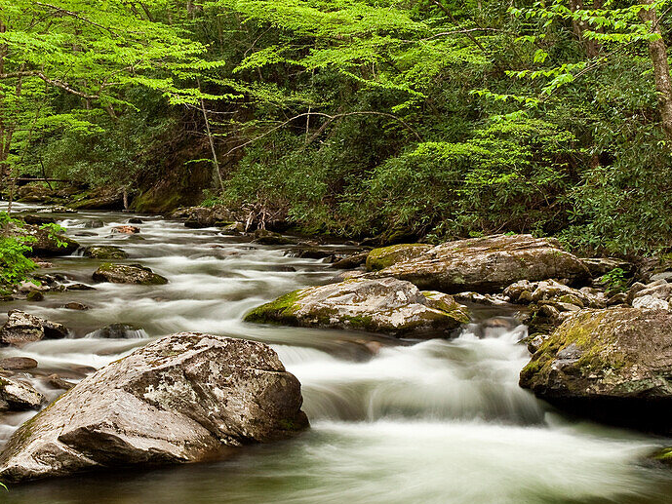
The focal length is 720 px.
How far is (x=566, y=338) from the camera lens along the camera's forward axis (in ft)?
24.5

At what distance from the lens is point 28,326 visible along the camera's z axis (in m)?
9.23

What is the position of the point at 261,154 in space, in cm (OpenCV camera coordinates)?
(-224, -299, 2203)

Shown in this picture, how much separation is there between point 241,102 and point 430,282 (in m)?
13.5

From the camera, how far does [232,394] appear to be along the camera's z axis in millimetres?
6751

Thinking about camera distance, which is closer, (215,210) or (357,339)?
(357,339)

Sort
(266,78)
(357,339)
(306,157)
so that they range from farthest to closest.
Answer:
(266,78)
(306,157)
(357,339)

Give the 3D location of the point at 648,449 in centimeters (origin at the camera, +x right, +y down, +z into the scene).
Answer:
(277, 175, 639)

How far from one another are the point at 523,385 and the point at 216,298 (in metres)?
5.96

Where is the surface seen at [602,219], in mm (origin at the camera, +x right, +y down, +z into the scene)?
(4184, -502, 11074)

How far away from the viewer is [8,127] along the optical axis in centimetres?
1284

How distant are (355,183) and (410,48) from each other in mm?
4003

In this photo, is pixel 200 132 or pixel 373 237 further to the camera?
pixel 200 132

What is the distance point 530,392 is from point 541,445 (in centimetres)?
89

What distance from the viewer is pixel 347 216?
60.3 ft

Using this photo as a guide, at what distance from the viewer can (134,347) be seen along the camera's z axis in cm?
910

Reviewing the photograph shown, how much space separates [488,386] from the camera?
8.10 metres

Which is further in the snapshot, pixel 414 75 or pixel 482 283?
pixel 414 75

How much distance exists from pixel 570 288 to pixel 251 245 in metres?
8.80

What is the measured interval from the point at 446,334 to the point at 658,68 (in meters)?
4.28

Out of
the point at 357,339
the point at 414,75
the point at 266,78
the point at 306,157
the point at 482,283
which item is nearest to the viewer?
the point at 357,339

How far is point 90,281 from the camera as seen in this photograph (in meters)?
13.1

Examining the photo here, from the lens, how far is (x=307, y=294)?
1066cm
